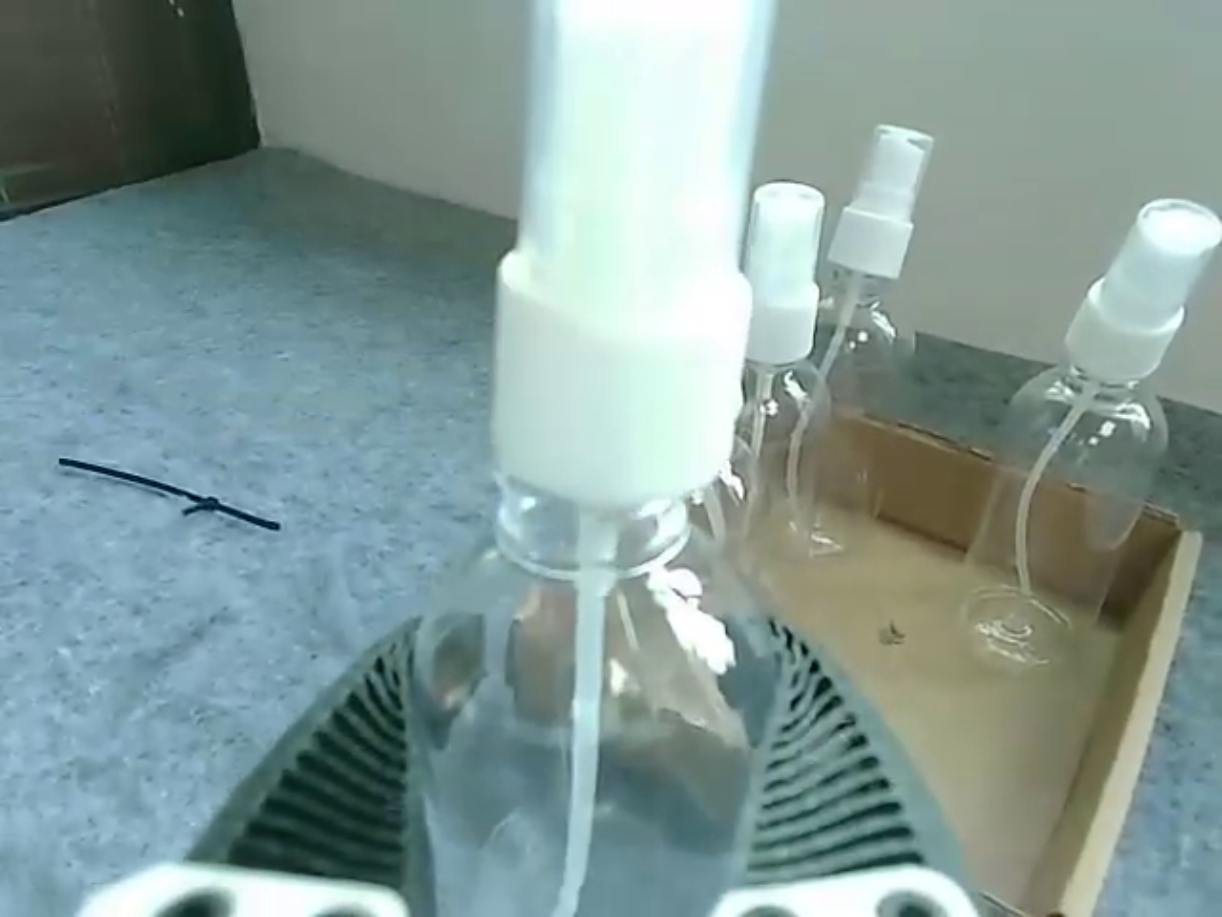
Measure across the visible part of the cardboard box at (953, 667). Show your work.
Real span ≈ 11.3 cm
Edge pixels: (781, 610), (1149, 733)
Span in pixels = √((1149 - 781)² + (733 - 610)²) = 388 px
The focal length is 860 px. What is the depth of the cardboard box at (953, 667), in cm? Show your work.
Distance from the camera = focal length × real span / span in pixels = 860 × 11.3 / 388 = 25.0 cm
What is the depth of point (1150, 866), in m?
0.222
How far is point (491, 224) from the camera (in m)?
0.579
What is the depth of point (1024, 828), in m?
0.229
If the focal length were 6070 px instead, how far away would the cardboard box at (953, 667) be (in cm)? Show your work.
Distance from the camera = focal length × real span / span in pixels = 6070 × 11.3 / 388 = 176.8 cm
